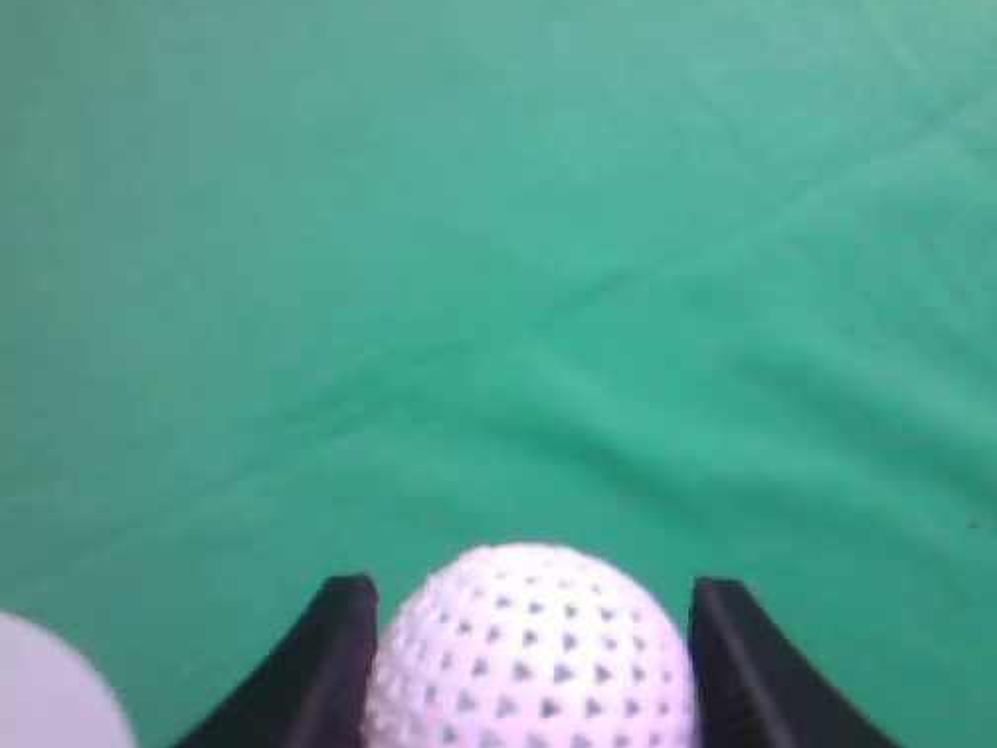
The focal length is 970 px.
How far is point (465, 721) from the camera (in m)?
0.098
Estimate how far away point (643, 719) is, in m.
0.100
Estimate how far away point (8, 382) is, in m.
0.298
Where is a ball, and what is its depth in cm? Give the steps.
Location: (533, 705)
Edges: (364, 726), (697, 726)
Size in pixels = 697 - 364 = 333 px
Actual size: about 3.5 cm
Depth = focal length * actual size / size in pixels = 970 * 3.5 / 333 = 10.2 cm
